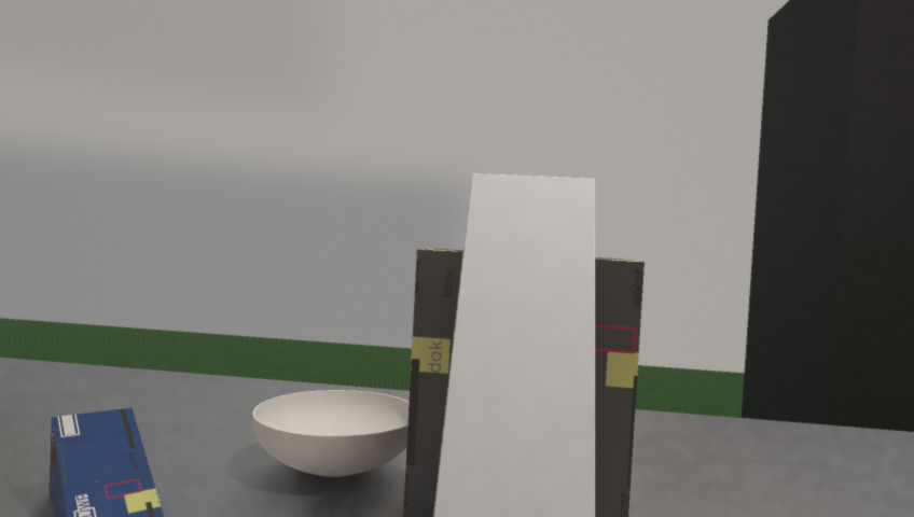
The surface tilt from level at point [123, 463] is 26°.
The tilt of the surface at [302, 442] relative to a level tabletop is 85°.
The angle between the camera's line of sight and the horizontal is 2°.
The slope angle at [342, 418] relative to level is 50°.
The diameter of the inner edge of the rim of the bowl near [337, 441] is 111 millimetres.
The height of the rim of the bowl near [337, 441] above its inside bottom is 33 millimetres.
